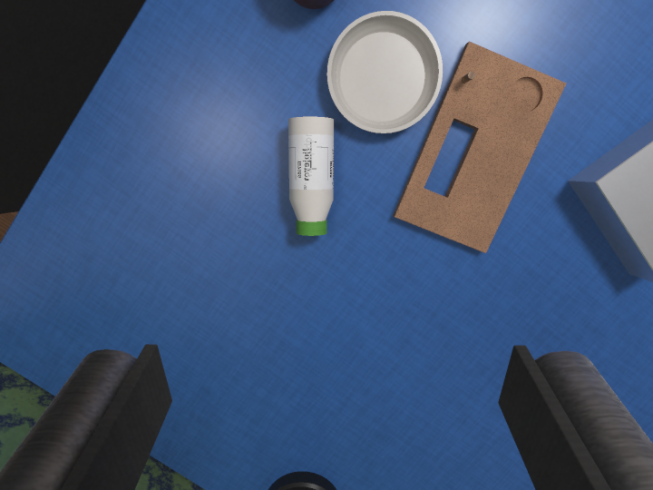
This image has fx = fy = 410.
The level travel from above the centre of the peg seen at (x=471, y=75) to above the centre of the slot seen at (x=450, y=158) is 7cm.
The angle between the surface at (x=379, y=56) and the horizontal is 0 deg.
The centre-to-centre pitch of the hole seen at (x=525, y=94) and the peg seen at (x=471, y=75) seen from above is 6cm.
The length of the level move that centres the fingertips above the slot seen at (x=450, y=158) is 13cm.
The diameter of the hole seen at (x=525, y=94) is 3cm.
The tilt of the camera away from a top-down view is 10 deg.
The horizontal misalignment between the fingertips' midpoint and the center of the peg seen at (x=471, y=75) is 17cm.
